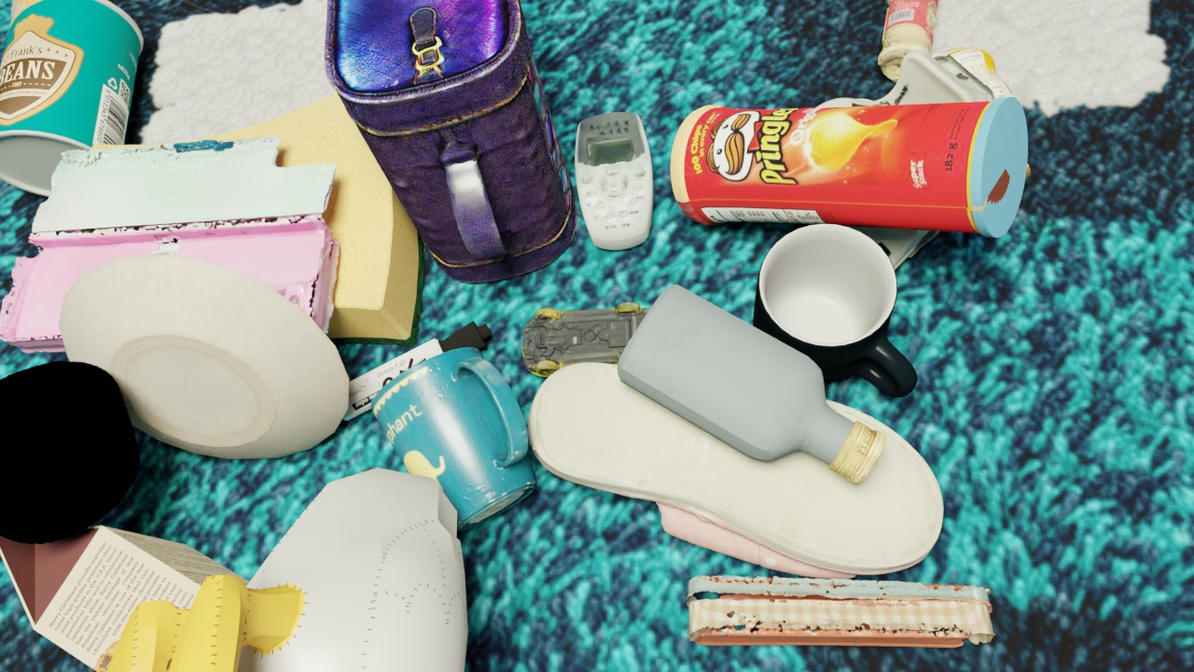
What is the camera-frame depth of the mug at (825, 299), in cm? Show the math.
Edge pixels: (828, 223), (828, 383)
Actual size parallel to the image plane ≈ 10.6 cm
Apparent size = 383 - 223 = 160 px
Focal length ≈ 860 px
Distance from the camera = focal length * actual size / apparent size = 860 * 10.6 / 160 = 57.0 cm
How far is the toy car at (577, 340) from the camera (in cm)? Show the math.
Edge pixels: (524, 327), (643, 319)
Actual size parallel to the image plane ≈ 8.7 cm
Apparent size = sqrt((643 - 524)^2 + (327 - 319)^2) = 119 px
Distance from the camera = focal length * actual size / apparent size = 860 * 8.7 / 119 = 62.9 cm
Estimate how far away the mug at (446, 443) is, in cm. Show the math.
Edge pixels: (418, 363), (506, 508)
Actual size parallel to the image plane ≈ 11.3 cm
Apparent size = sqrt((506 - 418)^2 + (508 - 363)^2) = 170 px
Distance from the camera = focal length * actual size / apparent size = 860 * 11.3 / 170 = 57.2 cm
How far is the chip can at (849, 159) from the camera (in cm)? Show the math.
Edge pixels: (669, 168), (1026, 168)
Actual size parallel to the image plane ≈ 23.7 cm
Apparent size = 1026 - 669 = 357 px
Distance from the camera = focal length * actual size / apparent size = 860 * 23.7 / 357 = 57.1 cm
